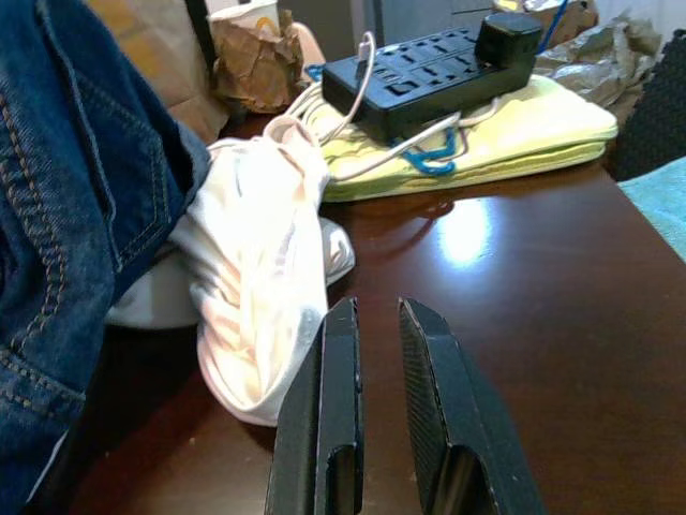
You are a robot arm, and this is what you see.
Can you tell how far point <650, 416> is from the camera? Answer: Looking through the camera, point <650, 416> is about 16.6 centimeters away.
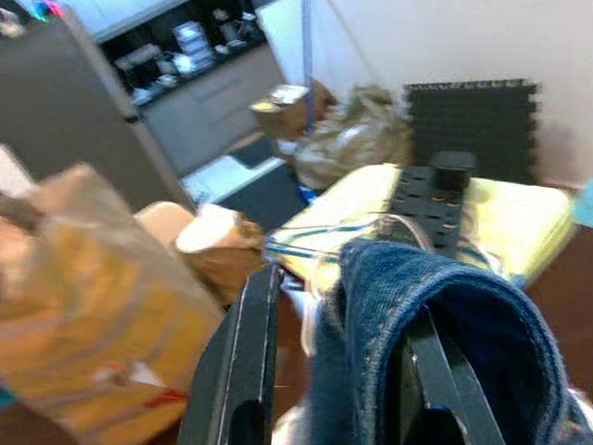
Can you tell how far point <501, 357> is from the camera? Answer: Looking through the camera, point <501, 357> is about 7.7 centimeters away.
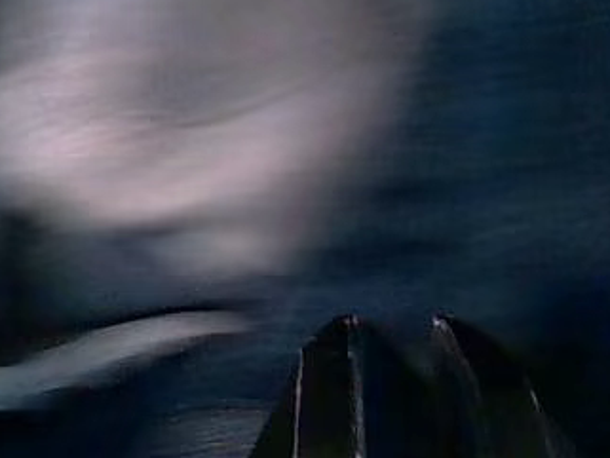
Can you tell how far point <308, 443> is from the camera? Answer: Looking through the camera, point <308, 443> is about 7.1 centimeters away.
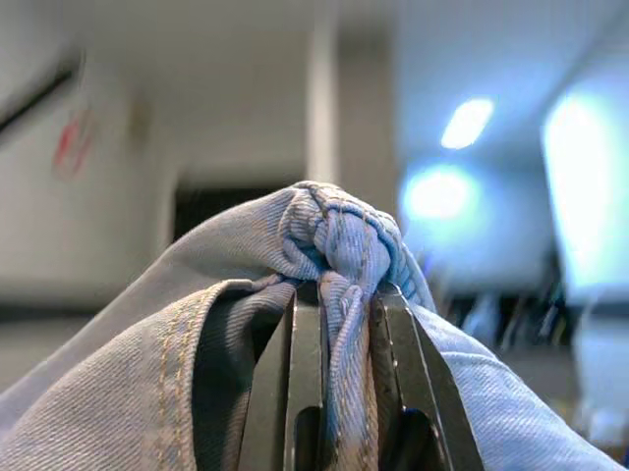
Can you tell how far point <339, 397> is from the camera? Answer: Looking through the camera, point <339, 397> is about 7.2 centimeters away.
